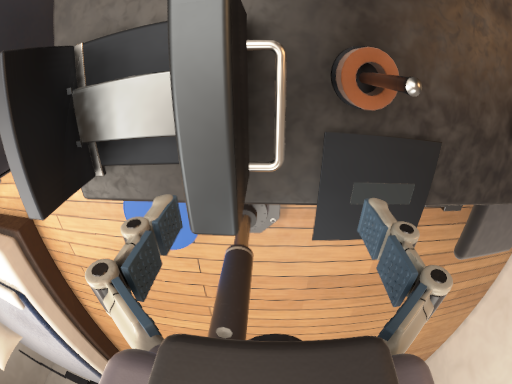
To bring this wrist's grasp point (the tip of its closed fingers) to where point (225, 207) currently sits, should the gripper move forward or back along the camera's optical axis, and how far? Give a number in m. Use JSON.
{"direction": "forward", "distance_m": 0.124}

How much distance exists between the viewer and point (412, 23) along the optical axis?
0.303m

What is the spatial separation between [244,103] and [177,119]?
12.2 cm

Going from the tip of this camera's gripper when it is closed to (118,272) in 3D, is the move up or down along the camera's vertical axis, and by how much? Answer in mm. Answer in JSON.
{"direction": "down", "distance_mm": 20}

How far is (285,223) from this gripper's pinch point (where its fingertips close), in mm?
1291

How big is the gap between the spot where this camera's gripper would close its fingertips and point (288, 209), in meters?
1.239

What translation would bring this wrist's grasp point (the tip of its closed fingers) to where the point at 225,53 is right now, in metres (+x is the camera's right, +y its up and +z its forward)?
(-0.035, 0.132, 0.051)

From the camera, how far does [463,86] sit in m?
0.341

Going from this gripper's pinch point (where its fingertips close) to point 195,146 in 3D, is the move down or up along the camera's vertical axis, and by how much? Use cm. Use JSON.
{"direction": "up", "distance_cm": 5.6}

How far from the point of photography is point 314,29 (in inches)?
13.08

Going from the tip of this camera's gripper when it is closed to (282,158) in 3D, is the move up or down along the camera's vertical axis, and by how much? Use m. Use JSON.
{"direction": "up", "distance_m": 0.050}

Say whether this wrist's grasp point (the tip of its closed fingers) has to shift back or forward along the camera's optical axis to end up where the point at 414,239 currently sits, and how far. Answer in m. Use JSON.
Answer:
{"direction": "back", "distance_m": 0.043}

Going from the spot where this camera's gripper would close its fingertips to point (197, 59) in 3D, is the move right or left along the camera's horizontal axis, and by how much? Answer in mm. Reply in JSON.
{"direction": "left", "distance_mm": 60}

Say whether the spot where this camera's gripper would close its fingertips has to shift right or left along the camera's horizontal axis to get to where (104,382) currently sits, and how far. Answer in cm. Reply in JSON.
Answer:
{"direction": "left", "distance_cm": 4.0}

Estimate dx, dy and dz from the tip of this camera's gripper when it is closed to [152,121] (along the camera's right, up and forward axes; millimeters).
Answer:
(-165, 119, 202)

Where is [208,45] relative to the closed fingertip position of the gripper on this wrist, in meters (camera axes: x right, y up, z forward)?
(-0.050, 0.139, 0.047)

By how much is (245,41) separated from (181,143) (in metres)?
0.185

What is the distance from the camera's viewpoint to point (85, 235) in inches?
62.23

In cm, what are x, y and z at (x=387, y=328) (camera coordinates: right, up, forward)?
(4.0, -4.2, 6.0)

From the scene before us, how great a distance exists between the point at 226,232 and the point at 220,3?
0.236m
